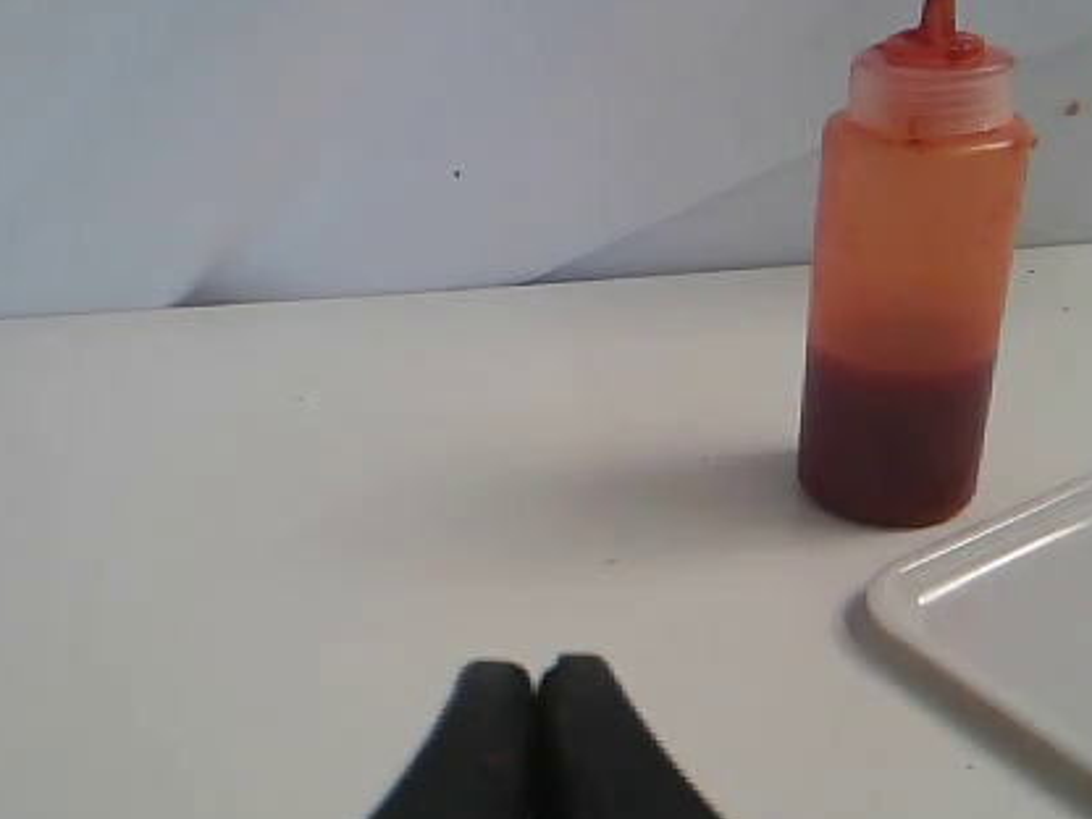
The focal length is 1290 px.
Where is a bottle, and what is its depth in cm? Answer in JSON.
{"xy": [930, 143], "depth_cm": 42.3}
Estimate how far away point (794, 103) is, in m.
0.673
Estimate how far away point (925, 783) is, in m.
0.372
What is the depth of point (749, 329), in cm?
64.8
